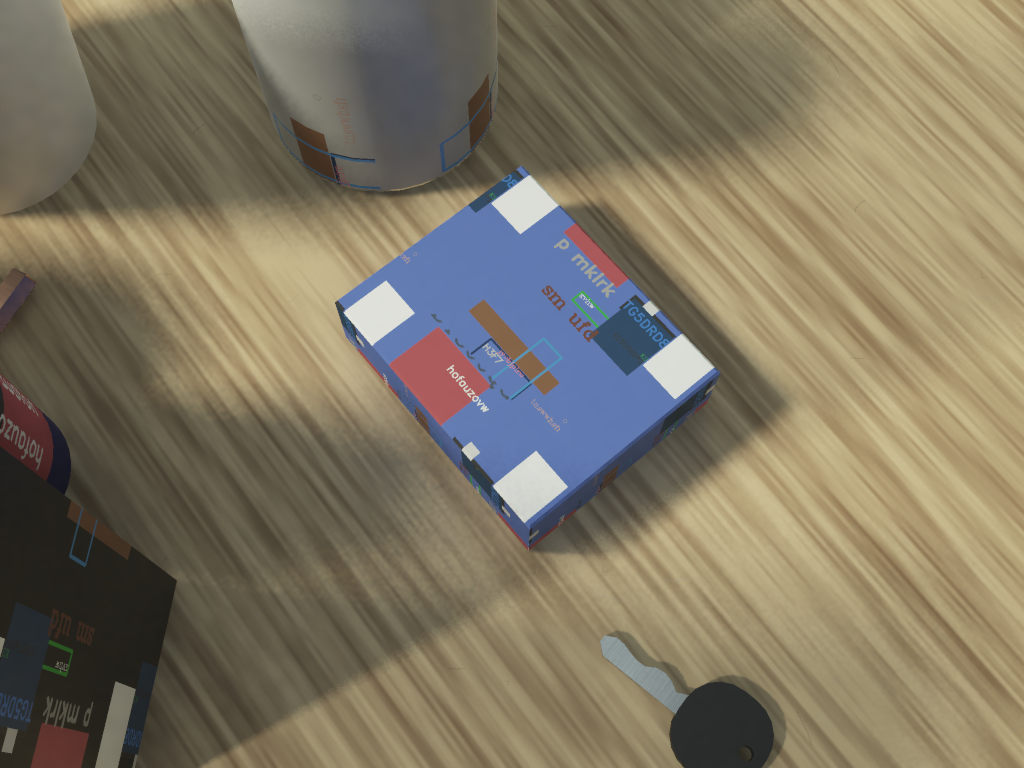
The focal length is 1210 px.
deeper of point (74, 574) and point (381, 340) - Point (381, 340).
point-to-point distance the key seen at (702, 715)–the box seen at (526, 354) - 4.3 inches.
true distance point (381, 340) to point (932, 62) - 8.3 inches.
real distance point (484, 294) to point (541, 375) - 1.1 inches.
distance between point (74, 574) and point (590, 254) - 6.4 inches.
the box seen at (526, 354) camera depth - 13.2 inches.
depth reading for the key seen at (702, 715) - 12.8 inches.
